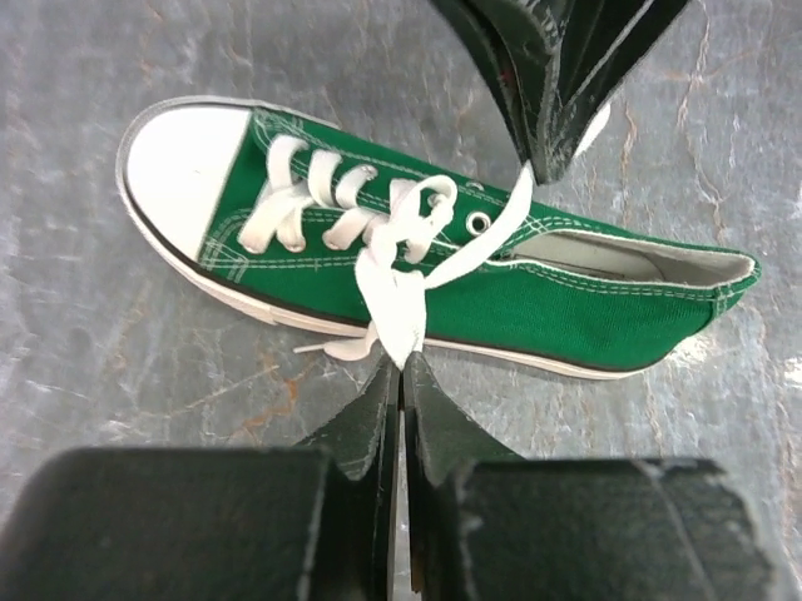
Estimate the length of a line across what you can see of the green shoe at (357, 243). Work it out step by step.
Physical size ≈ 24.5 cm
Endpoints: (120, 189), (707, 325)
Size in pixels = √((707 − 120)² + (325 − 189)²) = 603 px
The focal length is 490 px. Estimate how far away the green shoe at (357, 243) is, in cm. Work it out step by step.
Depth = focal length × physical size ÷ size in pixels = 490 × 24.5 ÷ 603 = 19.9 cm
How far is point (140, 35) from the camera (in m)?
0.26
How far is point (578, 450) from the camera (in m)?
0.23
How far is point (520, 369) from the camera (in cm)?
23.3
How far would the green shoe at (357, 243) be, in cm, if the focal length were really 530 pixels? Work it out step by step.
Depth = focal length × physical size ÷ size in pixels = 530 × 24.5 ÷ 603 = 21.5 cm
